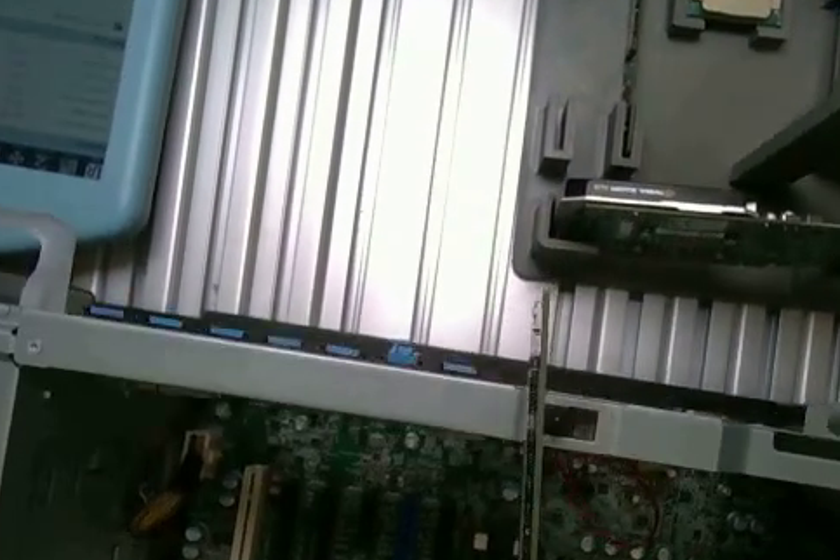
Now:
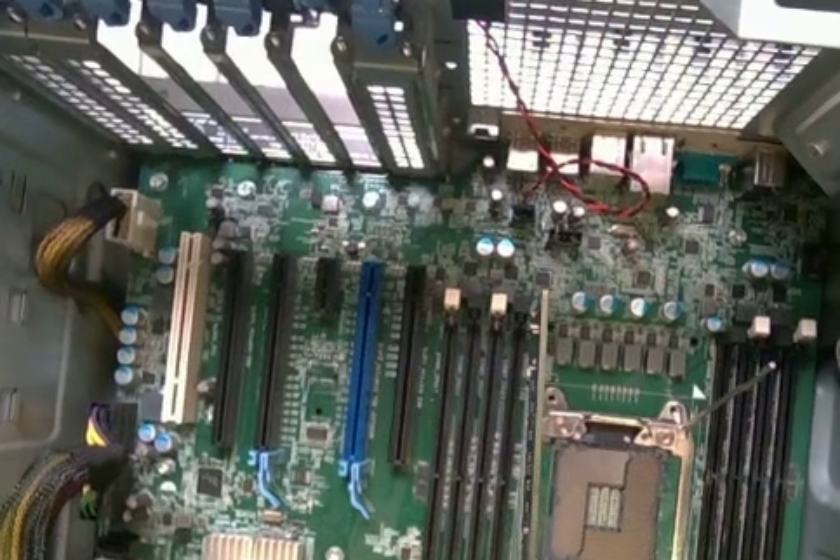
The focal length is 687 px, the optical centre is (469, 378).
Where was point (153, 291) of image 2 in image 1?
[214, 507]
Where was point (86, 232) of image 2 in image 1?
[180, 502]
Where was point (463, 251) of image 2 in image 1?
[489, 489]
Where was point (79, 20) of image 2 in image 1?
hidden
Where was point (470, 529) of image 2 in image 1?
out of view
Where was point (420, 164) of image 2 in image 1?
hidden
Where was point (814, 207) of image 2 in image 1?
hidden
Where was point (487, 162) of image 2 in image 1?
hidden
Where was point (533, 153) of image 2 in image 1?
hidden
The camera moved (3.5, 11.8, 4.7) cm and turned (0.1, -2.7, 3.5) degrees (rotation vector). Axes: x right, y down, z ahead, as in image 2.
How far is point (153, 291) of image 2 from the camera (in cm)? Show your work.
Match in image 1: (214, 507)
Lens distortion: small
With the camera's turn undone = (214, 507) rotated by (-0.1, 2.7, -3.5) degrees = (258, 520)
Disparity in y = 520 - 291 = 229 px
Pixels from centre = 520 - 378 = 142 px
Depth = (focal length * move down - pixels from centre * move ahead) / disparity = (687 * 11.8 - 142 * 4.7) / 229 = (8106.6 - 667.4) / 229 = 7439.2 / 229 = 32.5 cm
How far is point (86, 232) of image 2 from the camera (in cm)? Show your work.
Match in image 1: (180, 502)
Lens distortion: small
With the camera's turn undone = (180, 502) rotated by (-0.1, 2.7, -3.5) degrees = (225, 517)
Disparity in y = 517 - 232 = 285 px
Pixels from centre = 517 - 378 = 139 px
Depth = (focal length * move down - pixels from centre * move ahead) / disparity = (687 * 11.8 - 139 * 4.7) / 285 = (8106.6 - 653.3) / 285 = 7453.3 / 285 = 26.2 cm
